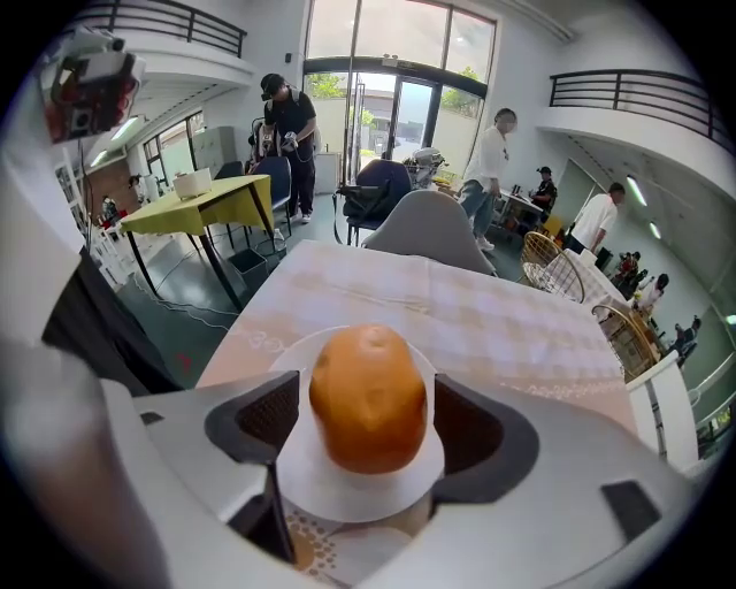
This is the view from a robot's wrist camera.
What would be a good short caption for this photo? A gripper reaches around a rounded orange item on a white plate in a busy, high-ceilinged room.
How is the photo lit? Brightly, with daylight through large windows
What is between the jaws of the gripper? A rounded orange item
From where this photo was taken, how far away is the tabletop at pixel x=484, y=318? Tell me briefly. That's 205mm.
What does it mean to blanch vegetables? Boil them briefly, then cool them in ice water
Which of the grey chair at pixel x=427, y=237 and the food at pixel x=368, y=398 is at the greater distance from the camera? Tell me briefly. It's the grey chair.
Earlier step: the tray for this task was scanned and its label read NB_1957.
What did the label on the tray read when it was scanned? NB_1957
